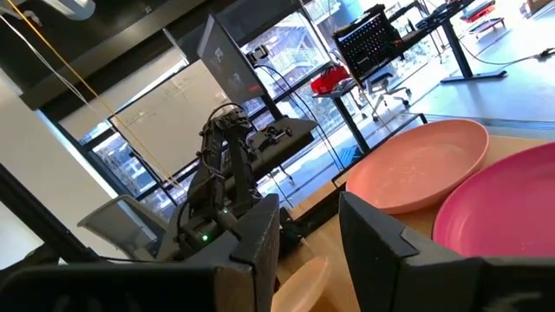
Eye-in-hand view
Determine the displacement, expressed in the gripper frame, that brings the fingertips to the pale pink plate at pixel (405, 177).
right: 0.172 m; down: 0.122 m; forward: 0.286 m
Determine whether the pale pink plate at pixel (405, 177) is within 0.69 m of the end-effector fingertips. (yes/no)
yes
